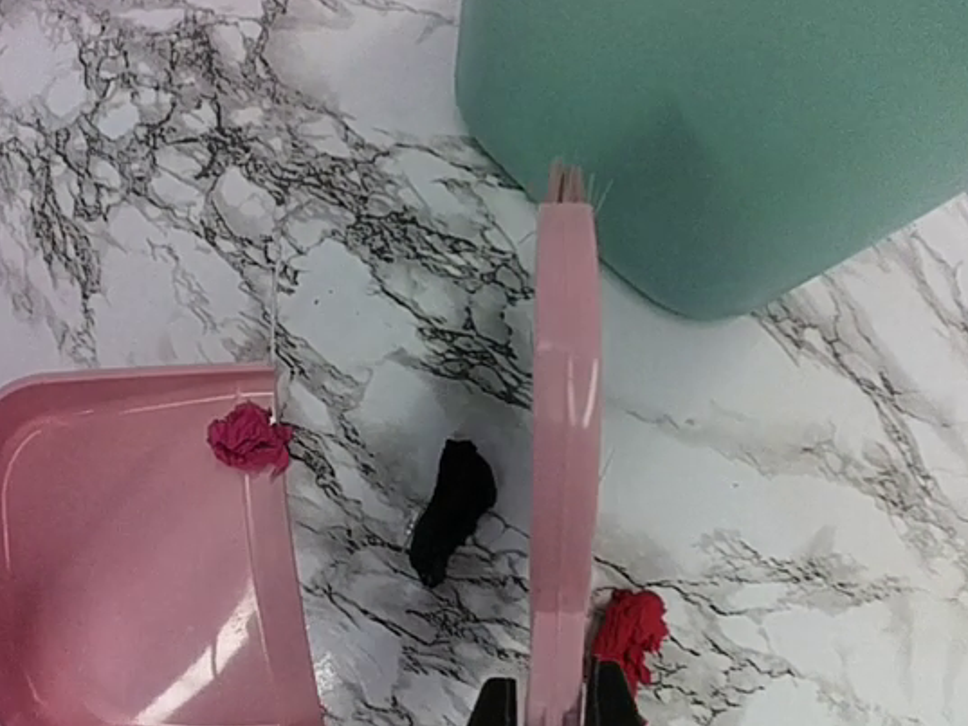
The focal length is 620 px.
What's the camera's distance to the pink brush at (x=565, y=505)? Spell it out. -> Three inches
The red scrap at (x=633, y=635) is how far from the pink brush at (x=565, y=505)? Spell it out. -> Six inches
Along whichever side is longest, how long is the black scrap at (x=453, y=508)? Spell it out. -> Two inches
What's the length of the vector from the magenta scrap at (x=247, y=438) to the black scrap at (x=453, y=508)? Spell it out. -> Three inches
